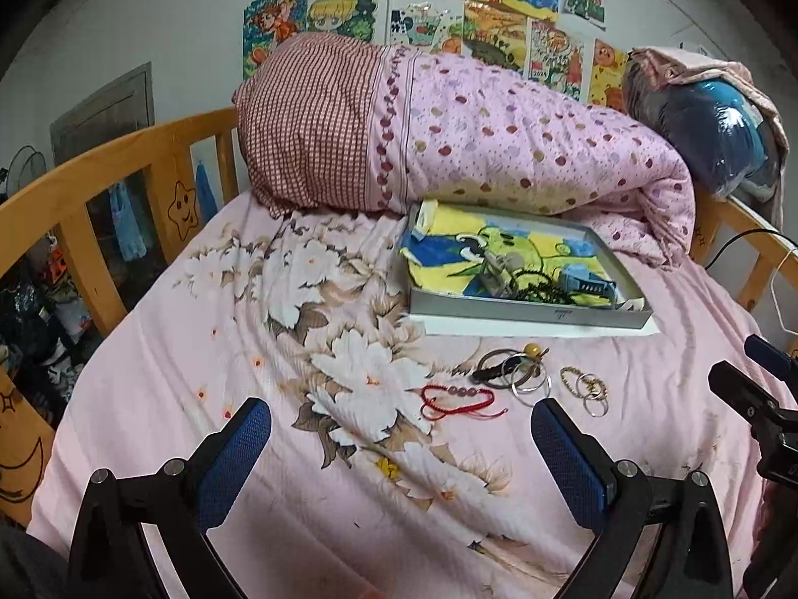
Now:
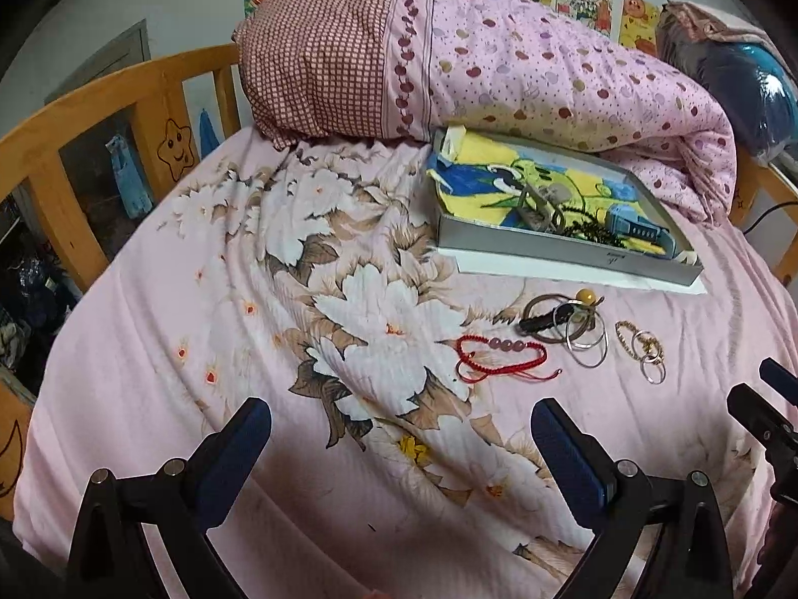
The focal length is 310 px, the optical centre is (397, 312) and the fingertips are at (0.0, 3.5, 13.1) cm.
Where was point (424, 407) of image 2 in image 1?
[394, 436]
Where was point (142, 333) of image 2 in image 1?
[165, 376]
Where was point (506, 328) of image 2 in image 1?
[462, 378]
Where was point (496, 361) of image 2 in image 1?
[453, 403]
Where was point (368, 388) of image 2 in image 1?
[353, 422]
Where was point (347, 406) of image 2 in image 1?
[337, 436]
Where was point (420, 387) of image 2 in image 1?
[391, 422]
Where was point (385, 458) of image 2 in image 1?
[366, 473]
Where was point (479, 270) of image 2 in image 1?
[443, 332]
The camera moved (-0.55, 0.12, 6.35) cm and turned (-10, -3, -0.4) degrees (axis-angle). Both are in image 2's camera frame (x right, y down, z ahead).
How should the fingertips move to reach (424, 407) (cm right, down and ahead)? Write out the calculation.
Match in image 1: (394, 436)
Lens distortion: too large to triangulate
Estimated depth ≈ 15.6 cm
Right of the camera ≈ 1.4 cm
Down from the camera ≈ 5.0 cm
From the fingertips = (right, down, depth) − fingertips = (1.4, 5.0, 15.6) − (0.0, 3.5, 13.1) = (1.4, 1.5, 2.5) cm
Between the fingers? no
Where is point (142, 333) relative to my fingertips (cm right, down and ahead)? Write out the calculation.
Match in image 1: (165, 376)
Lens distortion: too large to triangulate
Estimated depth ≈ 18.1 cm
Right of the camera ≈ -20.0 cm
Down from the camera ≈ 1.6 cm
From the fingertips = (right, down, depth) − fingertips = (-20.0, 1.6, 18.1) − (0.0, 3.5, 13.1) = (-20.0, -1.9, 5.0) cm
Between the fingers? no
